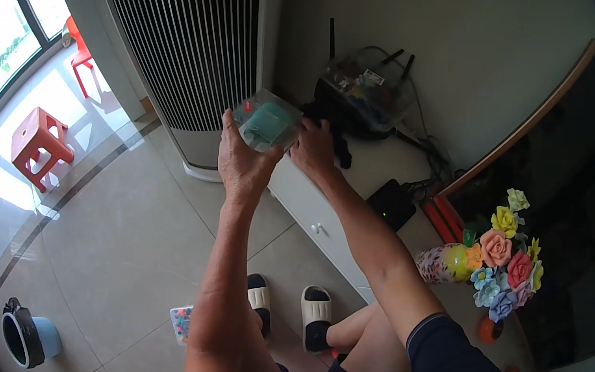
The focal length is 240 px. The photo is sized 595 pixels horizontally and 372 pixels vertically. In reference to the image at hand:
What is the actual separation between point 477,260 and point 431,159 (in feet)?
1.294

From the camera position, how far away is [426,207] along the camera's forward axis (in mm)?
536

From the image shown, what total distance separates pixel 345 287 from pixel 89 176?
4.059 ft

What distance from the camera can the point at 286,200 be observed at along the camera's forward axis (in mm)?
794

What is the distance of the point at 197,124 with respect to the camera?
22.40 inches

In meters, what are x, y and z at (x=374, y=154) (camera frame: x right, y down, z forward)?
(0.188, -0.077, 0.572)

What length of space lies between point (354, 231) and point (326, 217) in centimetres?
26.6

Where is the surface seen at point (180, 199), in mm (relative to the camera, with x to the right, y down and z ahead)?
(-457, 52, 867)

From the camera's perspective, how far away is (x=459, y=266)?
1.195 ft

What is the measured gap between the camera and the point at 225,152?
348mm

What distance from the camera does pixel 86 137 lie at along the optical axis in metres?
1.723

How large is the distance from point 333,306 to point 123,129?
1217mm

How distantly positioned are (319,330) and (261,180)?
24.88 inches

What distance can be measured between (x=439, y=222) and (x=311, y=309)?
1.642 ft

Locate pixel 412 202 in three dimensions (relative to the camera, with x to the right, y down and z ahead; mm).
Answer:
(282, 39, 546)

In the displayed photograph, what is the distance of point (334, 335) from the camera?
58.6 centimetres

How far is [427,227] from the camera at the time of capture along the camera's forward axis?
53.0cm

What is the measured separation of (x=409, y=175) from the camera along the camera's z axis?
1.858 feet
